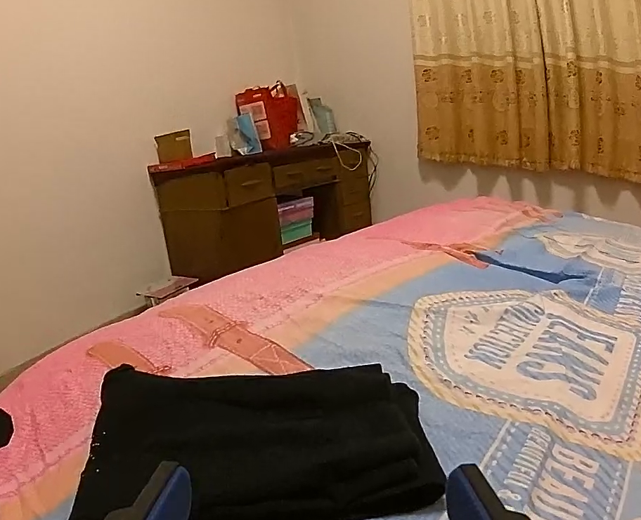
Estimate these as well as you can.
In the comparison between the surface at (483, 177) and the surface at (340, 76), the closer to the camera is the surface at (483, 177).
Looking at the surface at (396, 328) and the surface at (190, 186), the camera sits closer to the surface at (396, 328).
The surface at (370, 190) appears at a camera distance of 270cm.
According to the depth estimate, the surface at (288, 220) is 224cm from the camera.
